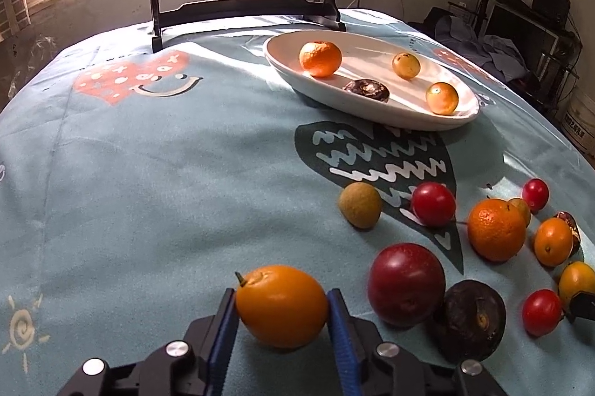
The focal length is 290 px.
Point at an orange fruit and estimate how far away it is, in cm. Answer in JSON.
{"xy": [282, 305], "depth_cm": 10.3}
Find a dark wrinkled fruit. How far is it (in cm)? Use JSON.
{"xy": [470, 319], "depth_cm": 10.9}
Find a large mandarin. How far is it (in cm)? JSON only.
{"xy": [496, 229], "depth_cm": 14.0}
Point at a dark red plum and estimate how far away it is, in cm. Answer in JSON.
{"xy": [406, 284], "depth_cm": 11.2}
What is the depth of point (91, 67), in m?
0.31
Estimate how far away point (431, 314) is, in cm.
12.2
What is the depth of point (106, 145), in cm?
19.7
